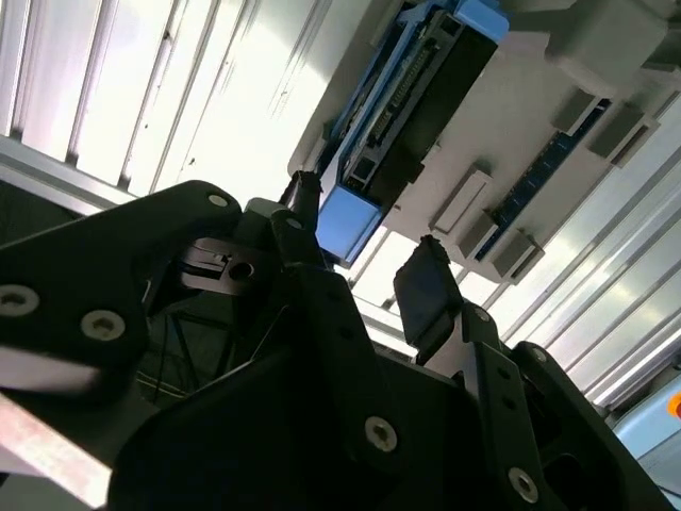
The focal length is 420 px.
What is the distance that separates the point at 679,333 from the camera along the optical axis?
0.395m

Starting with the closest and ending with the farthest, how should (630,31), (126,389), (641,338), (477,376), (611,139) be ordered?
(126,389) → (477,376) → (630,31) → (611,139) → (641,338)

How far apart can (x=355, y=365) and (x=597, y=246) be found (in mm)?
353

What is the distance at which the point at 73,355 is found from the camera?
5.5 centimetres

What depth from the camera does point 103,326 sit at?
0.061 meters

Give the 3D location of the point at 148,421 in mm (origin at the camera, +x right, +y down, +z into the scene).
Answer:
(-27, 24, 60)

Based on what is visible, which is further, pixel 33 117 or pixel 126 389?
pixel 33 117

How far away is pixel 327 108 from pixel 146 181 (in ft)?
0.495

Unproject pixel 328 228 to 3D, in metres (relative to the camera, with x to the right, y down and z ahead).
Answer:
(-0.004, -0.010, 0.167)

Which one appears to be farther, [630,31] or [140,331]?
[630,31]

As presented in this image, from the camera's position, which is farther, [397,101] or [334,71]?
[334,71]

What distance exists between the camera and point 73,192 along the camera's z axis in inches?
12.90

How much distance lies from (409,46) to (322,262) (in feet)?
0.362

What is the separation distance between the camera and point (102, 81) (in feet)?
0.950

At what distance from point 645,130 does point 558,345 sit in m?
0.212

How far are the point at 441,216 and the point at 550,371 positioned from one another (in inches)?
8.65

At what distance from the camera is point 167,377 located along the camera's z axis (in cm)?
147.3

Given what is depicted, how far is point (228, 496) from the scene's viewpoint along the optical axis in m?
0.055

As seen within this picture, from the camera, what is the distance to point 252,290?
105 millimetres

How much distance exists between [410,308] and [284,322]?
0.062 metres

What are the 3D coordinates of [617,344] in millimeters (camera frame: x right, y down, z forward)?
(269, 88, 403)

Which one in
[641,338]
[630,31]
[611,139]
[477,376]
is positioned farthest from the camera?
[641,338]

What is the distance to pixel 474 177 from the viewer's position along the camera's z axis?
0.999 ft
